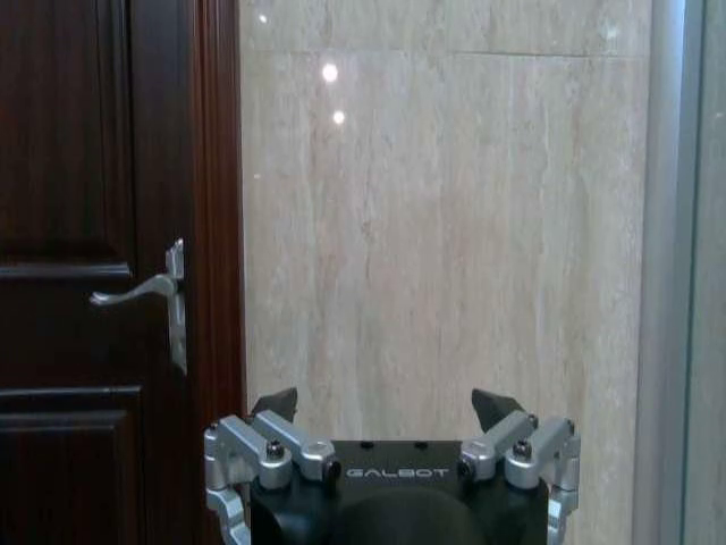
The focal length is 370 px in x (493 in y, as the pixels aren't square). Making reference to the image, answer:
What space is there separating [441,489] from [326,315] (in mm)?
335

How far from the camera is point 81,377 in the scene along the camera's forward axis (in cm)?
53.9

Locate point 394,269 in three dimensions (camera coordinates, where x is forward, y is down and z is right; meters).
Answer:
(0.450, -0.010, 0.032)

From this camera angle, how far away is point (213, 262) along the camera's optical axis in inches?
16.70

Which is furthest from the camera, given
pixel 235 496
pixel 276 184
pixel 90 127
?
pixel 90 127

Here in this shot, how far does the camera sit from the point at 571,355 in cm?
46.4

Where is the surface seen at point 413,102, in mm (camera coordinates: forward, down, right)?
(441, -159, 54)

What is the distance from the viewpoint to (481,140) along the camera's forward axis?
446mm

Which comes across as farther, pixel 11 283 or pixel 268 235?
pixel 11 283

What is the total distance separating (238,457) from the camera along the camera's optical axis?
0.14 meters

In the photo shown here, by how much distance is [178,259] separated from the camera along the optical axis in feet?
1.72

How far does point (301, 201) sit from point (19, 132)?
428 millimetres

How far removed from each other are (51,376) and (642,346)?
2.675ft

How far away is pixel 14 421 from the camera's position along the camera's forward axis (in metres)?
0.54

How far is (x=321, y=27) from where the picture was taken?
43.2cm

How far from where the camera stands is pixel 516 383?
464 millimetres

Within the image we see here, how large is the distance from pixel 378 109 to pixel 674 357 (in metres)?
0.41

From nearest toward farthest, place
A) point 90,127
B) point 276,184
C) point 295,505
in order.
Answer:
point 295,505 → point 276,184 → point 90,127

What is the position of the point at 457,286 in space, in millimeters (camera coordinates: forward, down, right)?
(454, 6, 110)

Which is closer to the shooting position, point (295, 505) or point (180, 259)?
point (295, 505)

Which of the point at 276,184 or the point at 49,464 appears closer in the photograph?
the point at 276,184

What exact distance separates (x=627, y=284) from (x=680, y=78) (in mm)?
186

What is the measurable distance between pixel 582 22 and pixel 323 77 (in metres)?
0.32
